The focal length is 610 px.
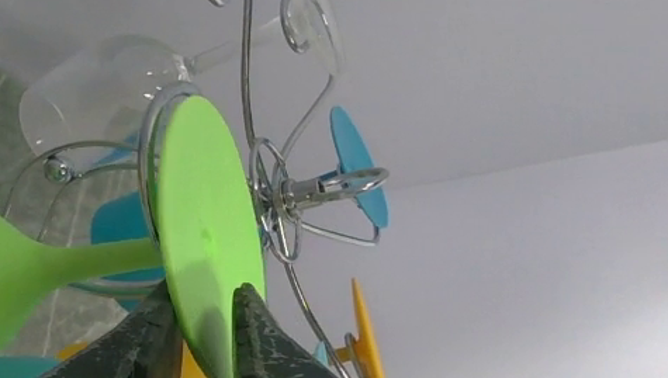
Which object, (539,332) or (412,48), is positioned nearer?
(412,48)

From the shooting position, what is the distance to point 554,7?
0.589m

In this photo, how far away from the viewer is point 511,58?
656 mm

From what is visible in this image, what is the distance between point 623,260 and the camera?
2.776ft

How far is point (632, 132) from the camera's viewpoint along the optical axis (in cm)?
84.2

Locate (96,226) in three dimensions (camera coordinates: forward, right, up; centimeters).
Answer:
(37.8, -15.5, -2.5)

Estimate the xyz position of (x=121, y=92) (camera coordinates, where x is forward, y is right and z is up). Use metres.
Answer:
(0.317, -0.115, 0.053)

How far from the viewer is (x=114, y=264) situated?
0.155 meters

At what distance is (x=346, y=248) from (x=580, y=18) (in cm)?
47.2

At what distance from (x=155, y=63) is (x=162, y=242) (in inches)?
8.78

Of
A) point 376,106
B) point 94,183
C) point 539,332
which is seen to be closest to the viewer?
point 94,183

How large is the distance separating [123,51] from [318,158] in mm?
495

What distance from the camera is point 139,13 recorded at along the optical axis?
518mm

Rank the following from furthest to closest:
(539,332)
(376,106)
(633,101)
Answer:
(539,332)
(633,101)
(376,106)

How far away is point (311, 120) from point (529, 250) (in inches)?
14.84

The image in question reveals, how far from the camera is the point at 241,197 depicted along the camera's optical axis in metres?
0.177

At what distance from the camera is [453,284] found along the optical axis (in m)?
0.894

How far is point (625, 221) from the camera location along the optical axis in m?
0.862

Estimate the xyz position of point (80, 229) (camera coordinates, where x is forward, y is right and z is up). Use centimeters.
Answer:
(62.0, -27.2, -4.4)

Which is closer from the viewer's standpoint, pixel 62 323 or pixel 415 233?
pixel 62 323

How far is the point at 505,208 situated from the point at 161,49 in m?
0.678

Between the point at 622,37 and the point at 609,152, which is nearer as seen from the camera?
the point at 622,37

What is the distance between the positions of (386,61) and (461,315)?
0.411 m
